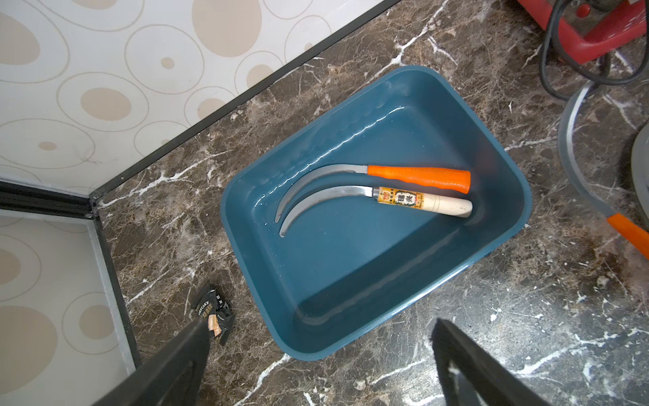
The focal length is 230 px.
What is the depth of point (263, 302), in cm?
28.4
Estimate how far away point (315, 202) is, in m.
0.359
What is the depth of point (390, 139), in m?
0.364
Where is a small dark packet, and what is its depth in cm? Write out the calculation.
Pixel: (210, 306)
Edge pixels: (199, 292), (229, 333)
Apparent size = √((229 − 199)² + (333 − 292)²) = 51 px
True size ≈ 7.6 cm
Depth = focal length × true size ÷ apparent size = 230 × 7.6 ÷ 51 = 34.3 cm
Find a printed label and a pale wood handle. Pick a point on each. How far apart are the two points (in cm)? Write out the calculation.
Printed label: pixel (390, 196), depth ≈ 32.9 cm
Pale wood handle: pixel (445, 205), depth ≈ 31.6 cm
Difference in the image plane ≈ 7.2 cm
Depth difference = 32.9 − 31.6 = 1.3 cm
Straight-line distance = √(difference in the image plane² + depth difference²) = √(7.2² + 1.3²) = 7.3 cm
